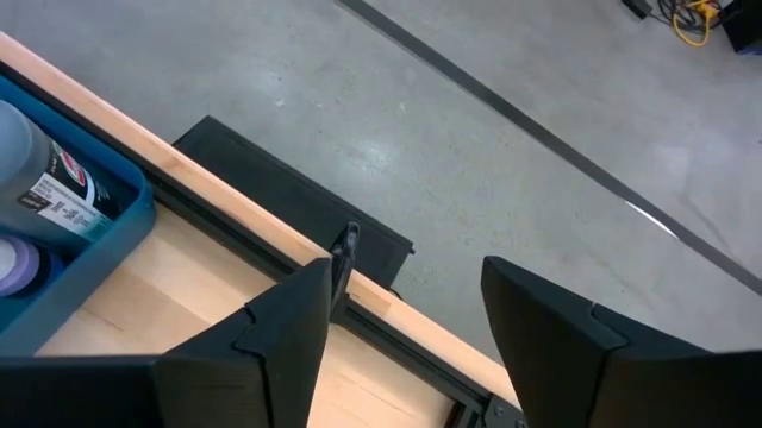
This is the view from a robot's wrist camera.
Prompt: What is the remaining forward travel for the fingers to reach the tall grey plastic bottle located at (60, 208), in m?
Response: About 0.093 metres.

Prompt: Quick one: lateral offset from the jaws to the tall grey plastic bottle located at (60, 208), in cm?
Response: Looks like 17.8 centimetres to the left.

